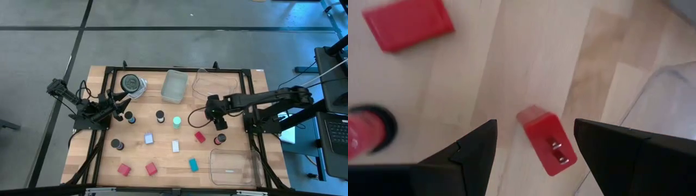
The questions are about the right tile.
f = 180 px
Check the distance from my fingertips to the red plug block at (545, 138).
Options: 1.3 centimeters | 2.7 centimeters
2.7 centimeters
